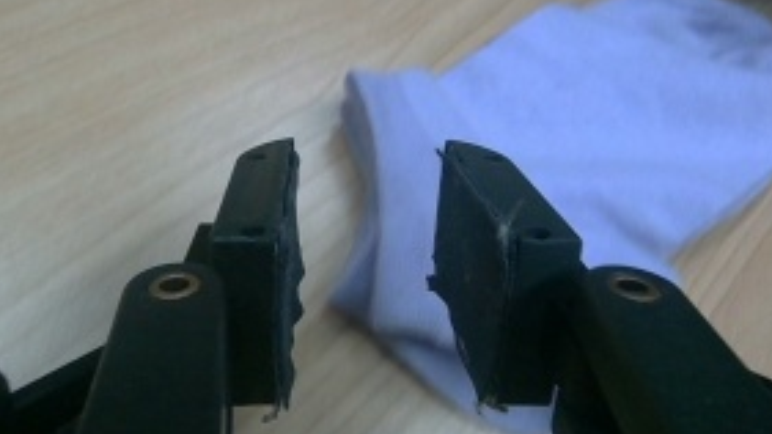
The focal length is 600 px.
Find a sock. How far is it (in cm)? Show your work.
Location: (586, 119)
Opposite edges: (449, 72), (680, 279)
Span in pixels = √((680 − 449)² + (279 − 72)²) = 310 px
Real span ≈ 8.8 cm
Depth = focal length × real span / span in pixels = 600 × 8.8 / 310 = 17.0 cm
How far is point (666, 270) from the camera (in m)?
0.164
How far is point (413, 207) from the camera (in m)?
0.147
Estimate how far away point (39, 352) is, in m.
0.127
